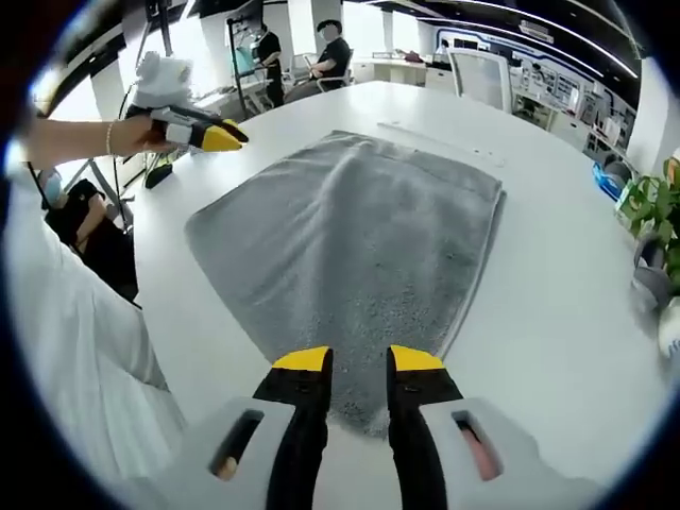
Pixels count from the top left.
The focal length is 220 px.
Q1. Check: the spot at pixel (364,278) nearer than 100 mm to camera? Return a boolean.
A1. False

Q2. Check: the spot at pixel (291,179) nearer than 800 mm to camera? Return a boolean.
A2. True

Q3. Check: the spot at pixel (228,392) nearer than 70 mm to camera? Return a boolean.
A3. False

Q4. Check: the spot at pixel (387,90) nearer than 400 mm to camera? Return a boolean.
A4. False

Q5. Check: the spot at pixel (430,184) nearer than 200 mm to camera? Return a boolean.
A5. False

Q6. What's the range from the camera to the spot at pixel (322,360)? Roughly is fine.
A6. Around 0.09 m.

